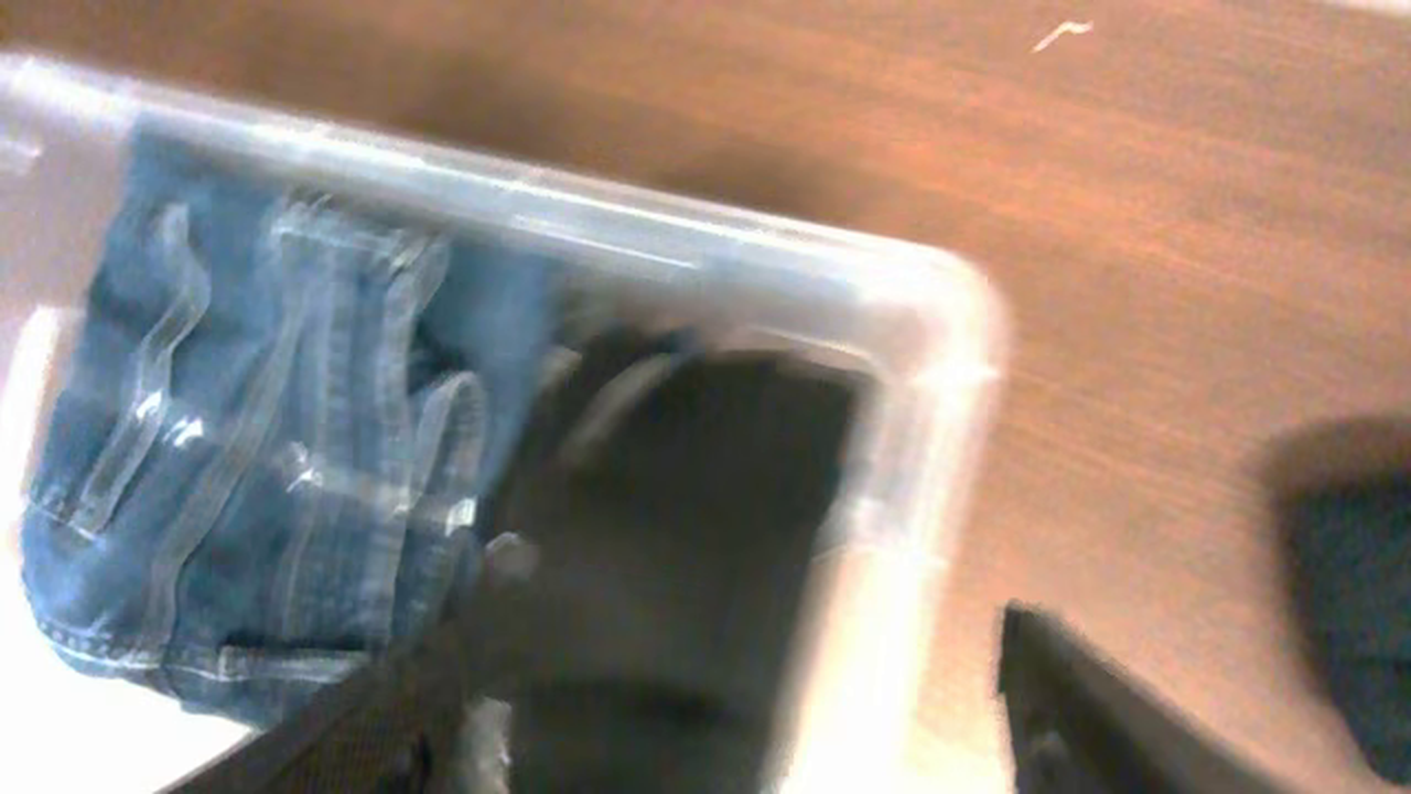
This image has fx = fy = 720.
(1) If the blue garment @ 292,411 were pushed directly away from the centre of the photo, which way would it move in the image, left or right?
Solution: left
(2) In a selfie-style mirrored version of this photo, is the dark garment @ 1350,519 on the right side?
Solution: no
